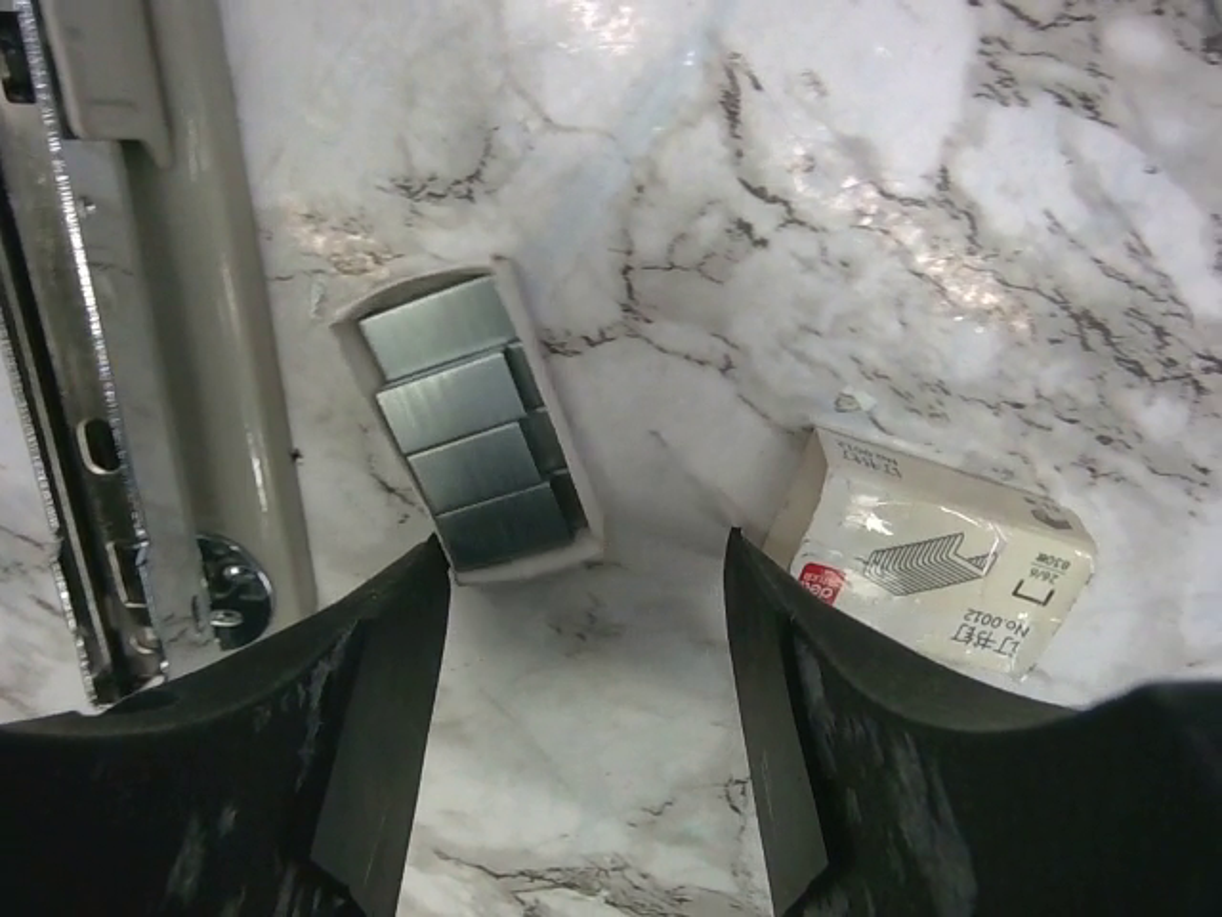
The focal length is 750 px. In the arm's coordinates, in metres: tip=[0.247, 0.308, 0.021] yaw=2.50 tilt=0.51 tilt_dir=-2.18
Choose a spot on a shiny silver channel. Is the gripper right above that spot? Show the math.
Shiny silver channel: at (134, 591)
Where the gripper would land: (585, 561)
Error right in the picture ≈ -0.077 m
Error up in the picture ≈ 0.005 m (measured in the arm's xy plane; from this camera angle, the point appears below the landing spot)
Picture right, in the arm's axes = (cos(yaw), sin(yaw)) = (cos(2.50), sin(2.50)) = (-0.801, 0.598)
Picture up, in the arm's axes = (-sin(yaw), cos(yaw)) = (-0.598, -0.801)
Move = error right × picture right + error up × picture up = -0.077 × (-0.801, 0.598) + 0.005 × (-0.598, -0.801) = (0.059, -0.050) m
New position = tip + move = (0.247, 0.308) + (0.059, -0.050) = (0.306, 0.258) m
Length of the move = √(0.059² + (-0.050)²) = 0.077 m
Lined up (within 0.02 m)? 0.077 ≥ 0.02, so no
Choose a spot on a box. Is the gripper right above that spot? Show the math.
Box: at (961, 564)
Where the gripper would land: (585, 561)
Error right in the picture ≈ 0.068 m
Error up in the picture ≈ 0.006 m
Picture right, in the arm's axes = (cos(yaw), sin(yaw)) = (cos(2.50), sin(2.50)) = (-0.801, 0.598)
Picture up, in the arm's axes = (-sin(yaw), cos(yaw)) = (-0.598, -0.801)
Move = error right × picture right + error up × picture up = 0.068 × (-0.801, 0.598) + 0.006 × (-0.598, -0.801) = (-0.058, 0.036) m
New position = tip + move = (0.247, 0.308) + (-0.058, 0.036) = (0.189, 0.344) m
Length of the move = √((-0.058)² + 0.036²) = 0.068 m
Lined up (within 0.02 m)? 0.068 ≥ 0.02, so no
